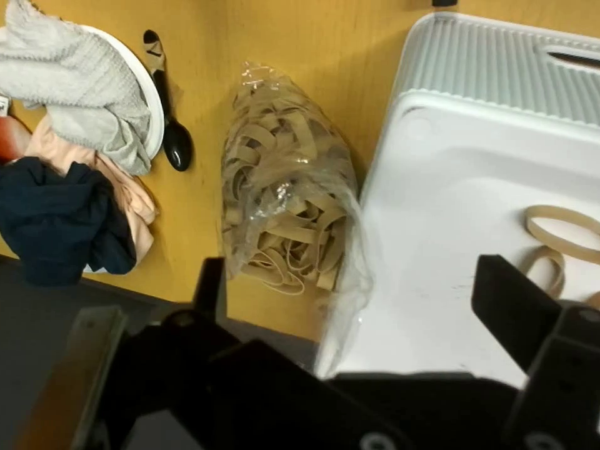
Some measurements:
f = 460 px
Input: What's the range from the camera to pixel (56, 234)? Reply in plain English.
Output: The camera is 50.3cm from pixel (56, 234).
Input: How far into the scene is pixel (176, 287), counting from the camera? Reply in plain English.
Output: Roughly 69.6cm.
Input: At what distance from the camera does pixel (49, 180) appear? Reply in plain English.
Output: It's 52.0cm away.
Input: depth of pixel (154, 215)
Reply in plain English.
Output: Around 59.3cm.
